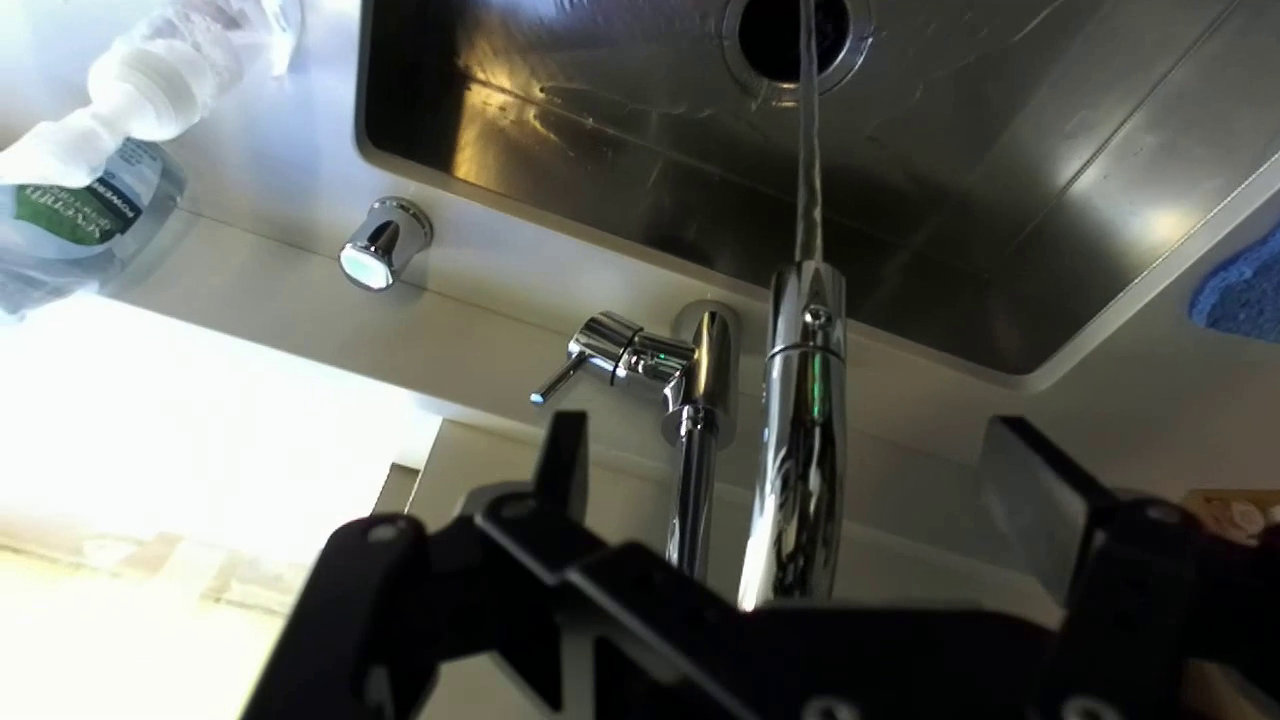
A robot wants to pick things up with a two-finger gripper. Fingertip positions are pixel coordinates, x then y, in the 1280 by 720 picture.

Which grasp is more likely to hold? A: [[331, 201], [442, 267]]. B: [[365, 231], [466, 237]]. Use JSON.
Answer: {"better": "A", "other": "finger_hits_object"}

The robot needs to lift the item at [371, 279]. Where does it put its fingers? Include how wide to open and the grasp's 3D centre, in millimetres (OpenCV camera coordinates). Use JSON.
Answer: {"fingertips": [[334, 244], [433, 249]], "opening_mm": 72, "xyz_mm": [-186, -83, 521]}

